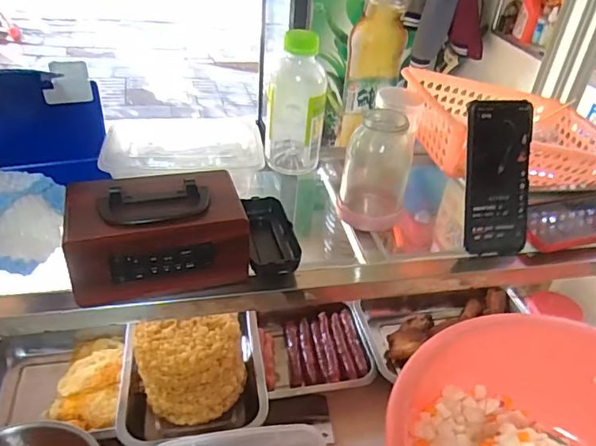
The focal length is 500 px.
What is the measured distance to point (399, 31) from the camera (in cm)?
184.7

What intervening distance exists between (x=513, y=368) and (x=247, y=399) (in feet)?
1.271

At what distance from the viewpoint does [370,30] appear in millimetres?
1848

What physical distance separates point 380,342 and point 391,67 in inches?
54.07

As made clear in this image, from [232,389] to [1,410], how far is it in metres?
0.348

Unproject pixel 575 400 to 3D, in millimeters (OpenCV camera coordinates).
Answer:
(386, 248, 683)

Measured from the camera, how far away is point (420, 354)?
1.932ft

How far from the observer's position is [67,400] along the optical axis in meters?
0.740

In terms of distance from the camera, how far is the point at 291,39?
0.576 meters

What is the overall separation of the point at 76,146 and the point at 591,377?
72.7 centimetres

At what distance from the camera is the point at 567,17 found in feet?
2.473

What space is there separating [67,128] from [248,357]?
399mm

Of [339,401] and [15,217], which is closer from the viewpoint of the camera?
[15,217]

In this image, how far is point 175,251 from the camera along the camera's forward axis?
443 millimetres

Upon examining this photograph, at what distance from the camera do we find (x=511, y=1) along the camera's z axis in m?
1.721

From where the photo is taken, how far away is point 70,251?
16.18 inches

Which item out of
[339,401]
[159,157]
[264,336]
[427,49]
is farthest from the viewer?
[427,49]

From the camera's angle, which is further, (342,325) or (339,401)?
(342,325)

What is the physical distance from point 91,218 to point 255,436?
36.1 centimetres

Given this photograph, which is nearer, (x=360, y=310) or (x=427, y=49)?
(x=360, y=310)

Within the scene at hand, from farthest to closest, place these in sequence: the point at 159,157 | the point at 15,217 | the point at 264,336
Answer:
1. the point at 264,336
2. the point at 159,157
3. the point at 15,217

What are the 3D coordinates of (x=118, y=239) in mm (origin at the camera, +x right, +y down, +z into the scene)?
(-148, 14, 424)

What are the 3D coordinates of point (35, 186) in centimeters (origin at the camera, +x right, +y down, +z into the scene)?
(-28.2, -4.0, 55.9)
